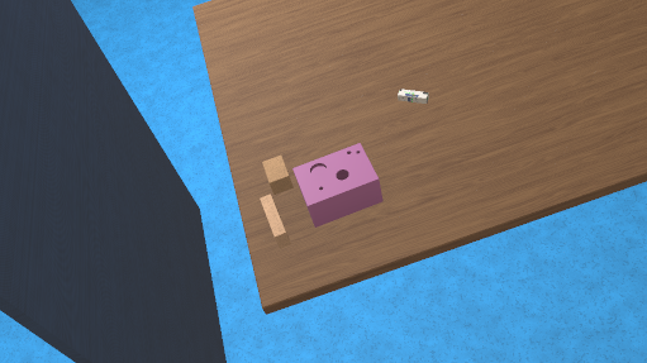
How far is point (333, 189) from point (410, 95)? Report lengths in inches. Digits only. 13
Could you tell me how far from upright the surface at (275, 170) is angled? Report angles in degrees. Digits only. 90
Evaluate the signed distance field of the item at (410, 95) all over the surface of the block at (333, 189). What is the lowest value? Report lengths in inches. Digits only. 8
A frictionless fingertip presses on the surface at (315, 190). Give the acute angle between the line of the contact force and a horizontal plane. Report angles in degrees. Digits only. 89
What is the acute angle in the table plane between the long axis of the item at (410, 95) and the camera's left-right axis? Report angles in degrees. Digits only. 21
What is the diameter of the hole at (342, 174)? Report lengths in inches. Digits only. 1
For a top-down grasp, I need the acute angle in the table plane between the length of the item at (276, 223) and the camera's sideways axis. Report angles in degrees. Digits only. 69
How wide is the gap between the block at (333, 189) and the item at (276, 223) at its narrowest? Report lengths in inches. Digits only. 2
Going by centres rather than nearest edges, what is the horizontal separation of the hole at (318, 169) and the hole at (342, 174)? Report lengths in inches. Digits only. 2
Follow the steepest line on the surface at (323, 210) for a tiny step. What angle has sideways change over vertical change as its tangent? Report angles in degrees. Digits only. 0
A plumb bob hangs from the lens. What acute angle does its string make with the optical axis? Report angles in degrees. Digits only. 39
